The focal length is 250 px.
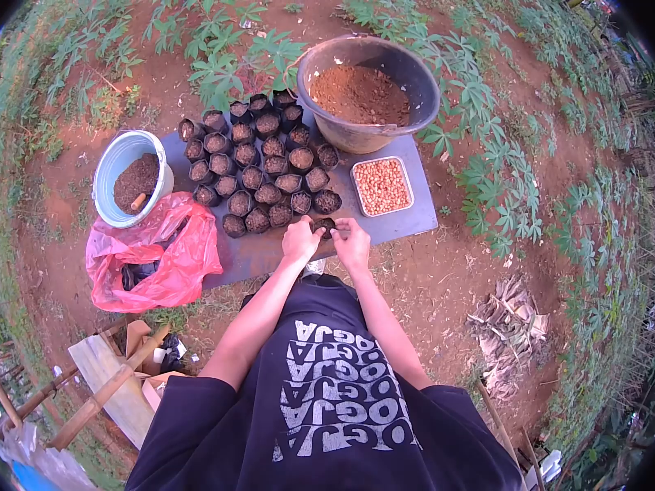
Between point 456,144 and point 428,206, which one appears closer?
point 428,206

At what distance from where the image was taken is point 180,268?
60.1 centimetres

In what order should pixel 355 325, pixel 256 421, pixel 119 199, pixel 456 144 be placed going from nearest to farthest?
pixel 256 421 < pixel 355 325 < pixel 119 199 < pixel 456 144

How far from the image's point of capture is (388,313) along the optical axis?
46.7cm

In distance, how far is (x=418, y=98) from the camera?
552mm

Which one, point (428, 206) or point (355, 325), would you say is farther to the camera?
point (428, 206)

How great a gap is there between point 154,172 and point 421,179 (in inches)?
31.82

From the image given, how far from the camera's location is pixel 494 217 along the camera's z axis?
1555mm

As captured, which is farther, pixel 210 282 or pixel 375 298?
pixel 210 282

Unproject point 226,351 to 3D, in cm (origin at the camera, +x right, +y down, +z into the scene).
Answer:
(-14.8, 15.5, 32.5)

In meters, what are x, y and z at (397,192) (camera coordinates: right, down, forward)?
(0.197, -0.149, 0.678)

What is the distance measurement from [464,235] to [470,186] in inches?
16.16

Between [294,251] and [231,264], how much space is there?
24.8 cm

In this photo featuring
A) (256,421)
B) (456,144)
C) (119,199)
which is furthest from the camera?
(456,144)

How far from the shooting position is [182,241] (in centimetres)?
59.2

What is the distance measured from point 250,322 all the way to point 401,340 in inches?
10.70

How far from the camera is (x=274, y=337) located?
345 mm

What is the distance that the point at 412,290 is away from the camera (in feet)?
5.099

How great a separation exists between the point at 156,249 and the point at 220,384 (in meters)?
0.484

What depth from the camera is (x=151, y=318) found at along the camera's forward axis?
1.310 m

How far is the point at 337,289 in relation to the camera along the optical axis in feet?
1.828

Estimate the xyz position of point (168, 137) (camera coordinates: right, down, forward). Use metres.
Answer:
(-1.056, -0.740, 1.327)

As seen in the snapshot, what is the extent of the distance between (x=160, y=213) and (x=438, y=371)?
205.1cm
